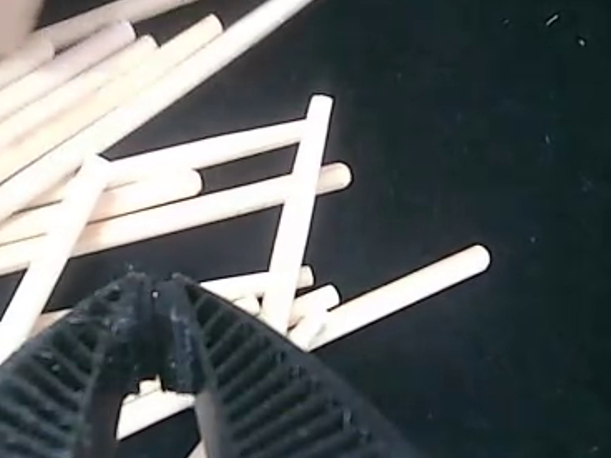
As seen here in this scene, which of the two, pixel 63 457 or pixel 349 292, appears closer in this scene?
pixel 63 457

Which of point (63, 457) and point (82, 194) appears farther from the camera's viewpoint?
point (82, 194)

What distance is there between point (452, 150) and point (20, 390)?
0.108 metres

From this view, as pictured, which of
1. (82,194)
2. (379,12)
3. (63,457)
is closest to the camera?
(63,457)

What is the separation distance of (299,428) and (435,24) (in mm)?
110

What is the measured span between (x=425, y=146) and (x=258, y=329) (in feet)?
0.231

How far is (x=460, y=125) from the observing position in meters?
0.172

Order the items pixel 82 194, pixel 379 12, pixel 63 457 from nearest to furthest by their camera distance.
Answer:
1. pixel 63 457
2. pixel 82 194
3. pixel 379 12

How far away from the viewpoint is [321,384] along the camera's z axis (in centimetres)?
10.6

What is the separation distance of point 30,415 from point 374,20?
11.6 cm

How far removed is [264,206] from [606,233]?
0.079 meters

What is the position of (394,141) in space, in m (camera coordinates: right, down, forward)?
(0.020, -0.019, 0.167)

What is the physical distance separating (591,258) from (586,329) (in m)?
0.016

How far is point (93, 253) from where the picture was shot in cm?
14.8

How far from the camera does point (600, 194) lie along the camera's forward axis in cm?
17.8

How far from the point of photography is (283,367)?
0.109 m

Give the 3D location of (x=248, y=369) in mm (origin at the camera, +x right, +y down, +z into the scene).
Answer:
(-8, 20, 109)

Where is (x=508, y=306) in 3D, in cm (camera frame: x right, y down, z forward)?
(4.4, 1.7, 16.8)

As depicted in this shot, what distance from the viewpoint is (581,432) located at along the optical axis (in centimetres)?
16.8

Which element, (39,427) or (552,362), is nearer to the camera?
(39,427)

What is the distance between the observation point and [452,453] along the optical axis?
160mm

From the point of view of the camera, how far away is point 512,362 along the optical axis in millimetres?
166

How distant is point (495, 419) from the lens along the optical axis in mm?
164
